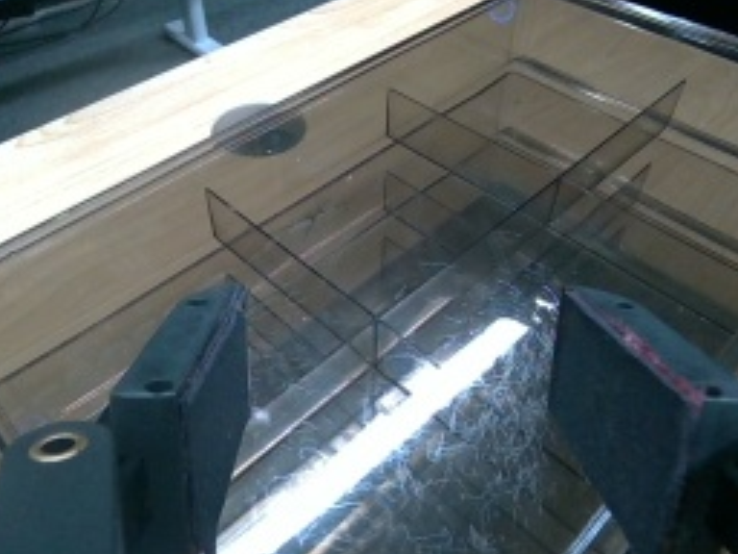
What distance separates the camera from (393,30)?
0.41 m

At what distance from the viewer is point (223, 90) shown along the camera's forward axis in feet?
1.17

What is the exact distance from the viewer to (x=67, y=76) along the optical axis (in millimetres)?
1409

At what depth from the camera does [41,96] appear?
4.439ft

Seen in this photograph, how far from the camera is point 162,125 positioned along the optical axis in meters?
0.34

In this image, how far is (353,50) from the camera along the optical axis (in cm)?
38.7

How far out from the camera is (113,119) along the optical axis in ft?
1.11

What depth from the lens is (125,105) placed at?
0.35m
